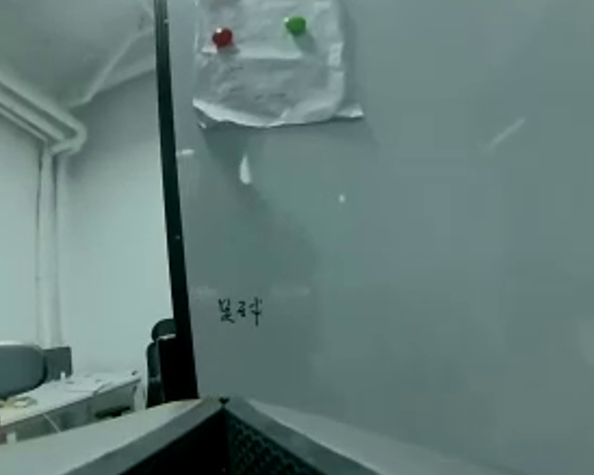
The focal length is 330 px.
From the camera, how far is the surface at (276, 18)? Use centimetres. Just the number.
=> 41.1
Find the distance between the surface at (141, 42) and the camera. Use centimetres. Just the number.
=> 235.0
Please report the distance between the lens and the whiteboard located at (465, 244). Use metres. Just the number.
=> 0.354
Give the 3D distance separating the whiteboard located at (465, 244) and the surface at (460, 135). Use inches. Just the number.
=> 5.0
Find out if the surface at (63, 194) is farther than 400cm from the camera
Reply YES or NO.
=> NO
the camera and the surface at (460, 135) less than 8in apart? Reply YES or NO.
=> NO
